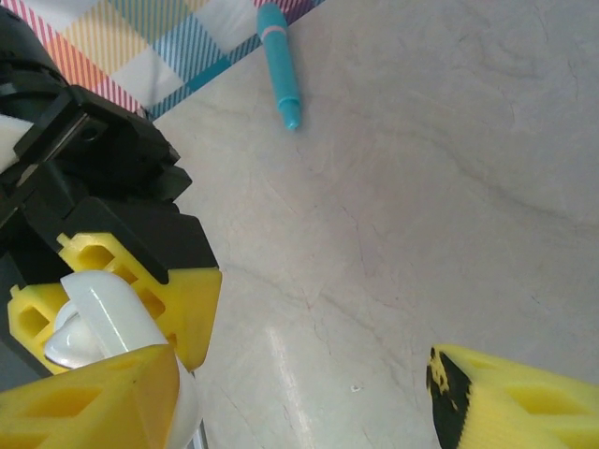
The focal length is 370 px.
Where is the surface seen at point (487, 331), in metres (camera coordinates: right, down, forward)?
(0.159, 0.088, 0.302)

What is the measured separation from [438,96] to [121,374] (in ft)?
1.405

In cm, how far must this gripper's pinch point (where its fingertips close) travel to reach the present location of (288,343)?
29.0

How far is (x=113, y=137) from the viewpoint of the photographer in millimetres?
142

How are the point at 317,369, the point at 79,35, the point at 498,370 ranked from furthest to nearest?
the point at 79,35 > the point at 317,369 > the point at 498,370

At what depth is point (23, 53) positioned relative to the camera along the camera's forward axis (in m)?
0.170

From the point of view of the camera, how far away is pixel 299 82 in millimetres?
516

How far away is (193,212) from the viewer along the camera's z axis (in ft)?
1.641

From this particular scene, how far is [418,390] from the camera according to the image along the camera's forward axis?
306 millimetres

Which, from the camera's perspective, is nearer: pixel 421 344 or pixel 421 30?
pixel 421 344

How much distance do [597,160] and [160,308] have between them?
14.78 inches

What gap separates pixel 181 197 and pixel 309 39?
0.299 meters

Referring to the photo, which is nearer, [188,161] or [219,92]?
[188,161]

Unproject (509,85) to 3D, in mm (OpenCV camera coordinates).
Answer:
(224, -147, 381)

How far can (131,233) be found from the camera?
12.2 cm

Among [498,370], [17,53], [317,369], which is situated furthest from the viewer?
[317,369]

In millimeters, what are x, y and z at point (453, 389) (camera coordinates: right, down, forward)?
(34, 35, 78)

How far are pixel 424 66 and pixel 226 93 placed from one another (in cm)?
29.8

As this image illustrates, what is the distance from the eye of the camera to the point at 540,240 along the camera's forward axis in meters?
0.312

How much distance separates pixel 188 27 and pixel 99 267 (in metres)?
0.569

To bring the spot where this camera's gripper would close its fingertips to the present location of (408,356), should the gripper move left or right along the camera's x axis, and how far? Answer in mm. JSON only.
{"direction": "right", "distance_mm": 97}

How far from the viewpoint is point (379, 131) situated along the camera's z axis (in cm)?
42.6

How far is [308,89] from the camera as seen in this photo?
1.649 ft

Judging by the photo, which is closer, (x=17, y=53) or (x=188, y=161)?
(x=17, y=53)

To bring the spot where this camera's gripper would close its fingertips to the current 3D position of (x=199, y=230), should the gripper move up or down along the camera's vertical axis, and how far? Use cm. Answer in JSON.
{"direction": "up", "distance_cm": 3.3}

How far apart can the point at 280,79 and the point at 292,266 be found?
0.254 meters

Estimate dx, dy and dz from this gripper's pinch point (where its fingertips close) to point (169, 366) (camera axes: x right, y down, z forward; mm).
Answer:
(-32, -1, -4)
